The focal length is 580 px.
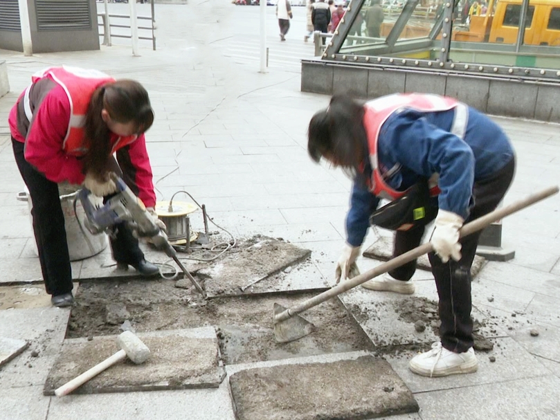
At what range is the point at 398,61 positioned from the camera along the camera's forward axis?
9.26 m

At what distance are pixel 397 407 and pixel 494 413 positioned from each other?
0.40 meters

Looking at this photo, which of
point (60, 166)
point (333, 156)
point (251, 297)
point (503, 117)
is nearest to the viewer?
point (333, 156)

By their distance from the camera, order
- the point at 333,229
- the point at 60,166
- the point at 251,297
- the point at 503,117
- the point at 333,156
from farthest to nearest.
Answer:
1. the point at 503,117
2. the point at 333,229
3. the point at 251,297
4. the point at 60,166
5. the point at 333,156

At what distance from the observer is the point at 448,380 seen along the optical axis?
2.57m

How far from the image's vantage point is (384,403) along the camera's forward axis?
2.35 meters

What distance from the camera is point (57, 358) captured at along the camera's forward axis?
8.76 feet

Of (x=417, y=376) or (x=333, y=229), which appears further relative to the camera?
(x=333, y=229)

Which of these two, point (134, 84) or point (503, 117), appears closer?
point (134, 84)

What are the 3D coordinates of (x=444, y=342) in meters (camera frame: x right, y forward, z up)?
(0.74, 2.59, -0.60)

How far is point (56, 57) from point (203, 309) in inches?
465

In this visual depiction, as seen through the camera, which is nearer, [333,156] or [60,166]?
[333,156]

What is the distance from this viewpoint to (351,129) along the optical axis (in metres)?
2.26

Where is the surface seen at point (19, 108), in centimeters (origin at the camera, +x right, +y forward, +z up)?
(-131, 291, 51)

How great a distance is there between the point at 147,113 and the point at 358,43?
791 cm

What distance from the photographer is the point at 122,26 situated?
1602 centimetres

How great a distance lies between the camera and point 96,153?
2711mm

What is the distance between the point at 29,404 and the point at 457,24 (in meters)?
8.36

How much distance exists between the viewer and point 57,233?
3.06 metres

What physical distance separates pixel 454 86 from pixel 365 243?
5.42 m

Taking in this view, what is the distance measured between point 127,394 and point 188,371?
27cm

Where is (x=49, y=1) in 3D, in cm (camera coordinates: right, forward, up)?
(-534, 1344, 482)

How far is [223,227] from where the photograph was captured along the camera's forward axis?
421 cm
